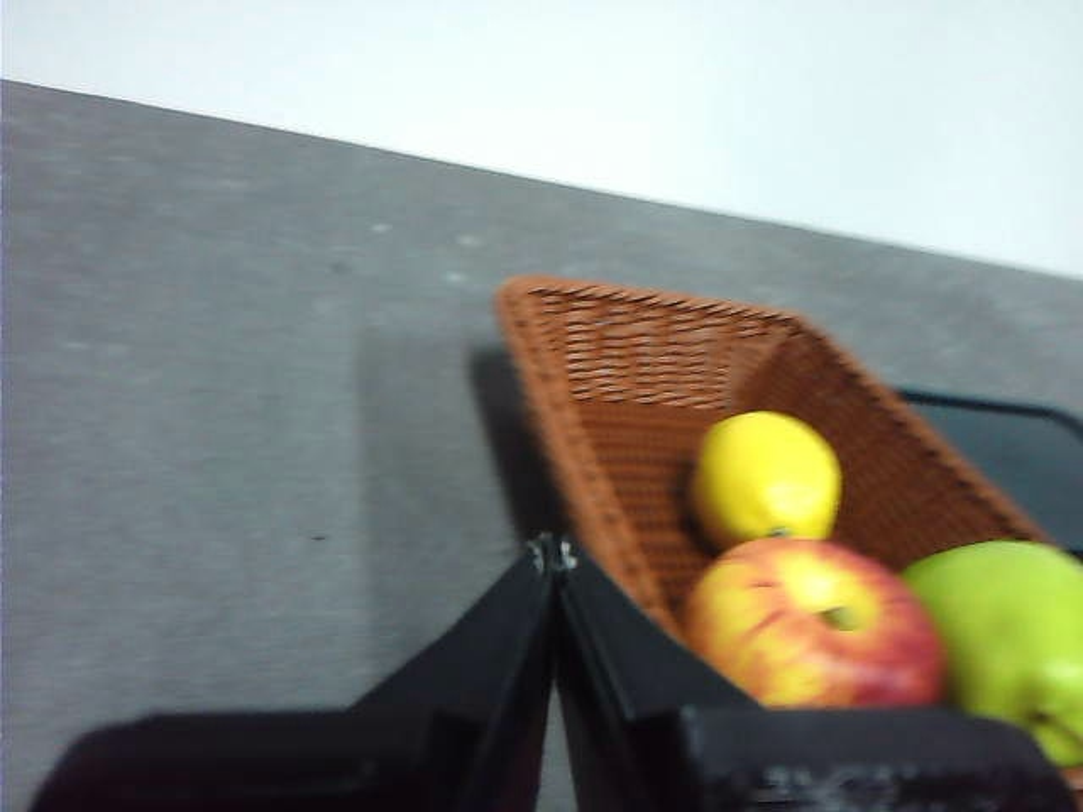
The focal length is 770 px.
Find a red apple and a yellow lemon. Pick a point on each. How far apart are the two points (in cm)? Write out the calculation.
Red apple: at (814, 625), depth ~ 20.9 cm
Yellow lemon: at (764, 479), depth ~ 29.8 cm
Offset in the image plane ~ 3.3 cm
Depth offset = 29.8 - 20.9 = 8.9 cm
Straight-line distance = sqrt(offset in the image plane**2 + depth offset**2) = sqrt(3.3**2 + 8.9**2) = 9.5 cm
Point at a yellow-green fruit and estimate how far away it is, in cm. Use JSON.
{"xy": [1017, 635], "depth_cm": 22.3}
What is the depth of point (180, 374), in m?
0.351
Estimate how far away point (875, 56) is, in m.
0.772
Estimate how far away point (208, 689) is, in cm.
22.8
